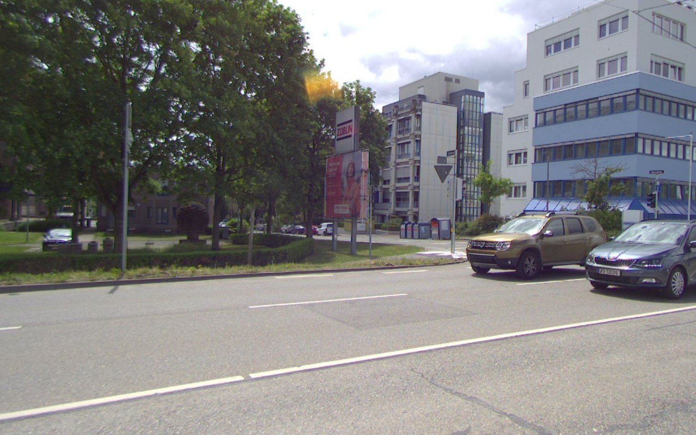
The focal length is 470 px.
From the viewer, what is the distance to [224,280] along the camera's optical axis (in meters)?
10.0

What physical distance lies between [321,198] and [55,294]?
19677mm

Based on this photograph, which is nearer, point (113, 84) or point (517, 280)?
point (517, 280)

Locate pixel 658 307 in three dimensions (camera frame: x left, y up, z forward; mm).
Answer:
(-5010, -1387, 7501)

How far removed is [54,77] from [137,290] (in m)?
9.54

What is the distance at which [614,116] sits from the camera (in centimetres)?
4151

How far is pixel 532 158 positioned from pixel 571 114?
19.8ft

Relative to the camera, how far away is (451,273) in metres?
11.8

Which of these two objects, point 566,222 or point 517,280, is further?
point 566,222

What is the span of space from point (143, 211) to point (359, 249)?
3351 cm

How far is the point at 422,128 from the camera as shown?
6694cm

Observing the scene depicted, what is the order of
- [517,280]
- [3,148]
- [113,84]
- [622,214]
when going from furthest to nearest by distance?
[622,214]
[113,84]
[3,148]
[517,280]

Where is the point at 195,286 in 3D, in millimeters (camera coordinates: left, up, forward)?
(2944, -1286, 9293)

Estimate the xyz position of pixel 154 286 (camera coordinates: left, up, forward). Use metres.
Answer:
(3.73, -1.28, 9.27)

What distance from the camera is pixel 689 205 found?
4296cm

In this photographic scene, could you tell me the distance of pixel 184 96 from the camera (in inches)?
657

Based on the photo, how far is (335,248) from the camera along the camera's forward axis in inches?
906

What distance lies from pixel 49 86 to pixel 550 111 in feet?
147

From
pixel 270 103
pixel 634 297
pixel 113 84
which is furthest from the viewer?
pixel 270 103

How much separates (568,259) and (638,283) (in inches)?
89.6

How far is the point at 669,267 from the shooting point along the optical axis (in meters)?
8.88

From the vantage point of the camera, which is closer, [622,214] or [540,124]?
[622,214]

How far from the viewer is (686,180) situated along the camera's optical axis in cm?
4379
